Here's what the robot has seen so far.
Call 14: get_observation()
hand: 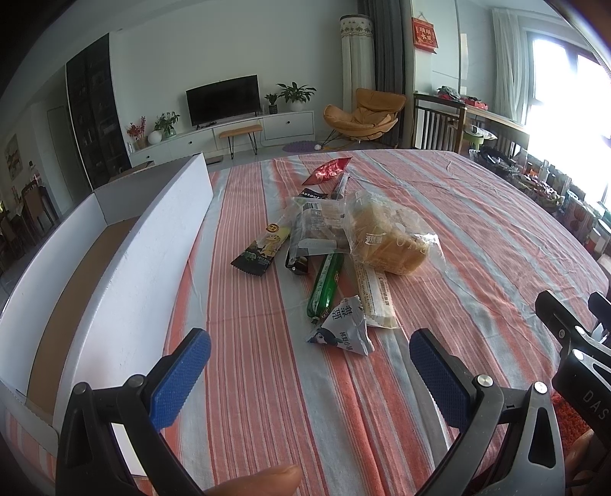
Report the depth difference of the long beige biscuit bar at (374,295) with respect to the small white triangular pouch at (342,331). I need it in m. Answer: 0.033 meters.
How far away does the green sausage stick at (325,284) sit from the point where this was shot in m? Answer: 0.245 meters.
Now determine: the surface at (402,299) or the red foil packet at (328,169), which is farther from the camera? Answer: The red foil packet at (328,169).
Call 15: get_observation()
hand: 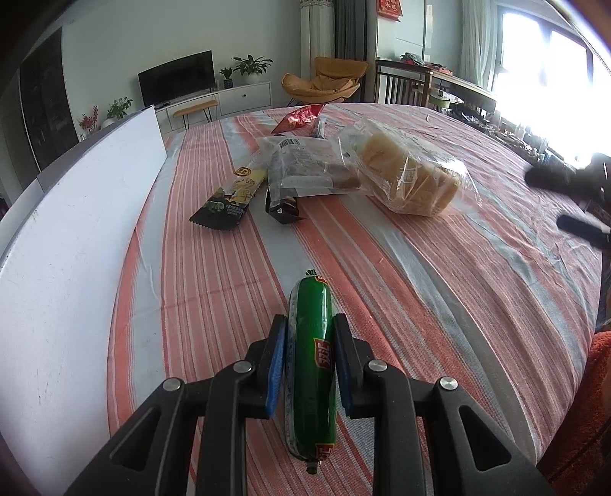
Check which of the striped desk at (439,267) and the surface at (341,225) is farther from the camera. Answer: The surface at (341,225).
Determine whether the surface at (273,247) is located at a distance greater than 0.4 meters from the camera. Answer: No.
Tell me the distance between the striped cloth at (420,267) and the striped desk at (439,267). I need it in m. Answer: 0.018 meters.
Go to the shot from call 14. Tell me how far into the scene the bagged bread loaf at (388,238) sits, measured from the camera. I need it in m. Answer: 0.226 meters.
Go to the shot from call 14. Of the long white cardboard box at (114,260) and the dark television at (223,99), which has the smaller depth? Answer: The long white cardboard box.
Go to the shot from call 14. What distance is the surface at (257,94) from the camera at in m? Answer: 2.254 meters.
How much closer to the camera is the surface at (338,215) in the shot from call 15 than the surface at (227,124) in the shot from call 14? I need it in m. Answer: 2.094 meters.
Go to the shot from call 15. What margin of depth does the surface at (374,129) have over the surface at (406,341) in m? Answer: 0.058 meters.
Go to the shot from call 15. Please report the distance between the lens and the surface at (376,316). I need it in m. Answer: 0.138 meters.
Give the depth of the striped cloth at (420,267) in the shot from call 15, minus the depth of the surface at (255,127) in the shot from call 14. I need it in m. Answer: -2.130 meters.
